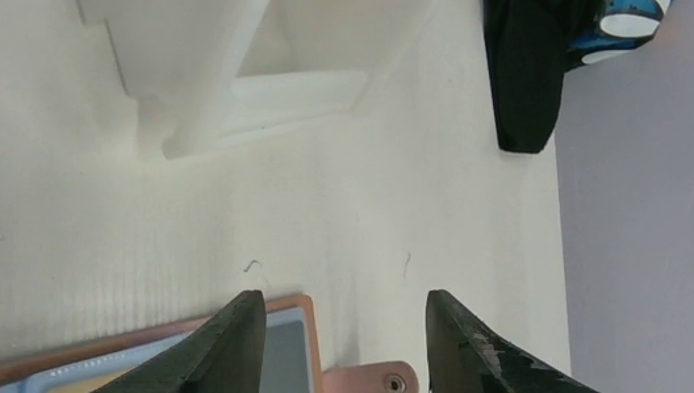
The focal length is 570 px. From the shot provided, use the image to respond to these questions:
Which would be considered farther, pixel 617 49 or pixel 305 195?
pixel 617 49

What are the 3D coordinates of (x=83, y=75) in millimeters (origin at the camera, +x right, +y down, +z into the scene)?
(-89, -41, 194)

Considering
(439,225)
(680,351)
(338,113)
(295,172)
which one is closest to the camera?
(338,113)

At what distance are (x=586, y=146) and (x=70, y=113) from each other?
669mm

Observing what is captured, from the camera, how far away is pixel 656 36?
693 millimetres

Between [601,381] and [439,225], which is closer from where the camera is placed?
[439,225]

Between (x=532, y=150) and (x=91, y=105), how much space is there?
0.445 metres

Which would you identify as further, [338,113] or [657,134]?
[657,134]

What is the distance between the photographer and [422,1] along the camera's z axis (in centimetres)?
24.0

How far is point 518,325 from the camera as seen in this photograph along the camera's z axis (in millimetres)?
509

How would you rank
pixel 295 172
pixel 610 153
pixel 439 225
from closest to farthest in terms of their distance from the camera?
pixel 295 172 → pixel 439 225 → pixel 610 153

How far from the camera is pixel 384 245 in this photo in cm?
33.6

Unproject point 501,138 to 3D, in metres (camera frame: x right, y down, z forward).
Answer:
(0.139, -0.051, 0.512)

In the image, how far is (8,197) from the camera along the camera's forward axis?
0.553ft

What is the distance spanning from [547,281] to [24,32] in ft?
1.779

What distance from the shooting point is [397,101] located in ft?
1.216

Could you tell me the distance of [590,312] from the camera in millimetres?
696

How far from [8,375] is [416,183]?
0.268 meters

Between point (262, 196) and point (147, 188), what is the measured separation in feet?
0.195

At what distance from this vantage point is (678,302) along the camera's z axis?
64.4 centimetres

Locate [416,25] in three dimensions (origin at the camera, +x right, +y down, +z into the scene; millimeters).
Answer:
(29, -72, 245)

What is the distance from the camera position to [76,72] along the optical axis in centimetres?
19.2

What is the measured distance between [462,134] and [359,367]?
9.00 inches
